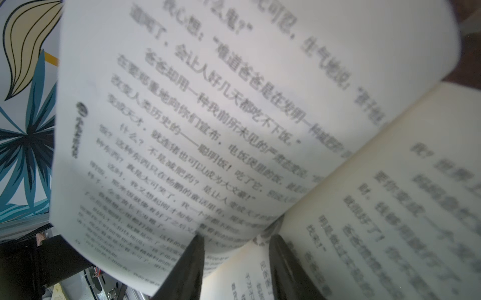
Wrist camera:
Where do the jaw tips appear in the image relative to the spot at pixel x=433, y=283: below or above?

The jaw tips appear above the spot at pixel x=433, y=283 in the image.

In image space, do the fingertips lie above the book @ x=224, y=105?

No.

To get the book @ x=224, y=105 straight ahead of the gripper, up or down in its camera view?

Seen from the hand camera, aiming at the book @ x=224, y=105 calls for a shift up.

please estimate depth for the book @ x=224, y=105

The distance between the camera and the book @ x=224, y=105 comes out to 5.7 centimeters.

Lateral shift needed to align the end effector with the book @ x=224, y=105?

The sideways correction needed to align the end effector with the book @ x=224, y=105 is 0.5 centimeters left.

